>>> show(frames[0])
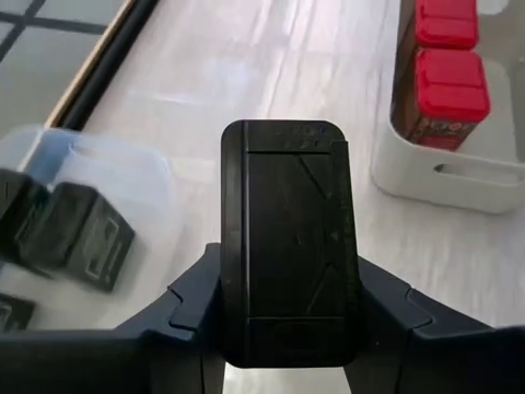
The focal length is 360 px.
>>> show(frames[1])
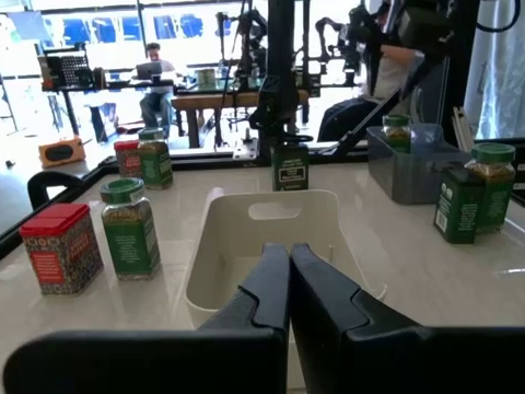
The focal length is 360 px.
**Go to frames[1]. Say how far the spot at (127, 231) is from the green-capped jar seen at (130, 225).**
0.9 cm.

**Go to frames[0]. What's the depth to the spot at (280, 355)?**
7.0 cm.

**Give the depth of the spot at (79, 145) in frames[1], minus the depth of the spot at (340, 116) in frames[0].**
293.4 cm.

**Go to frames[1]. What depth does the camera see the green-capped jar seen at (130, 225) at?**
37.3 cm.

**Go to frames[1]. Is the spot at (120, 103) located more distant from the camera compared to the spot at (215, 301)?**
Yes.

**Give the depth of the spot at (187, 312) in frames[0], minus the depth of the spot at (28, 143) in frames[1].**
-343.1 cm.

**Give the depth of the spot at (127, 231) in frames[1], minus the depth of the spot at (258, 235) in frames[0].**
29.9 cm.

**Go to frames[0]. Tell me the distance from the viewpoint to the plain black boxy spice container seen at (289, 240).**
7.6 cm.

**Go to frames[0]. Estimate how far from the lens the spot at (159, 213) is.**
31.7 cm.

